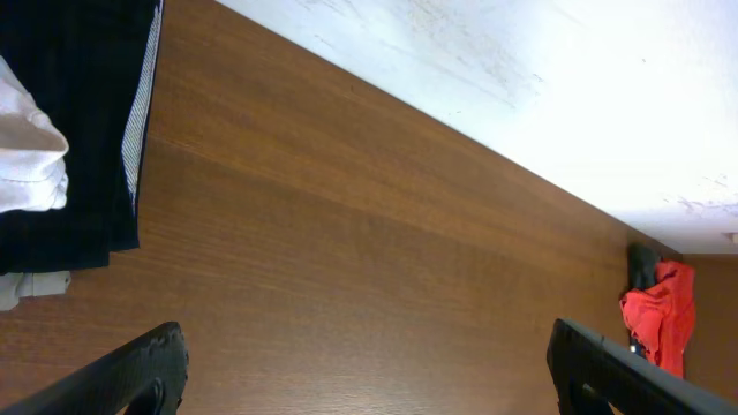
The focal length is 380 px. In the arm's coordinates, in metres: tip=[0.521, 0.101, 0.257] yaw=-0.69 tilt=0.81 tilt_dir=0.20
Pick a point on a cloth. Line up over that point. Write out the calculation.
Cloth: at (35, 145)
Spot straight below the gripper: (192, 284)
Offset right in the picture ≈ -0.099 m
Offset up in the picture ≈ 0.082 m
Picture right, in the arm's axes = (cos(yaw), sin(yaw)) = (cos(-0.69), sin(-0.69)) = (0.771, -0.637)
Picture up, in the arm's axes = (-sin(yaw), cos(yaw)) = (0.637, 0.771)
Move = offset right × picture right + offset up × picture up = -0.099 × (0.771, -0.637) + 0.082 × (0.637, 0.771) = (-0.024, 0.126) m
Goal = tip + move = (0.521, 0.101) + (-0.024, 0.126) = (0.497, 0.227) m
Length of the move = √((-0.024)² + 0.126²) = 0.128 m
Lined up to begin with (within 0.02 m)? 0.128 ≥ 0.02, so no
